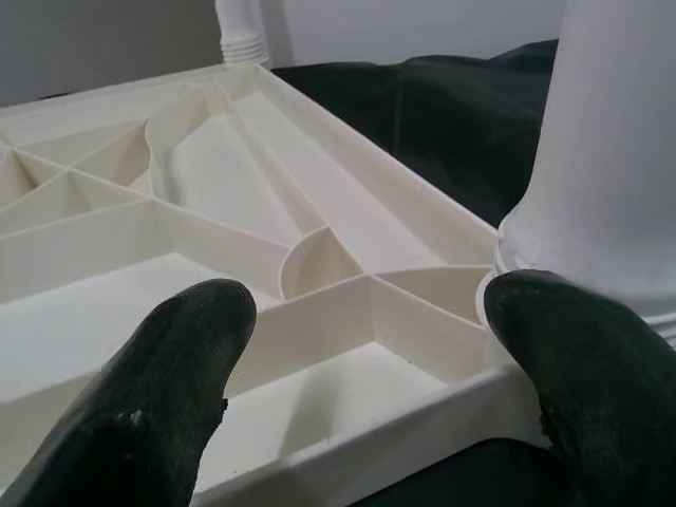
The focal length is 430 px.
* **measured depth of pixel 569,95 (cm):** 8.4
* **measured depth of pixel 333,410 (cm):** 13.6
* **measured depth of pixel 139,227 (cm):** 20.1
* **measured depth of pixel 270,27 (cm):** 49.8
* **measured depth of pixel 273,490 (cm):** 9.1
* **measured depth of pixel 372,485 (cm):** 10.5
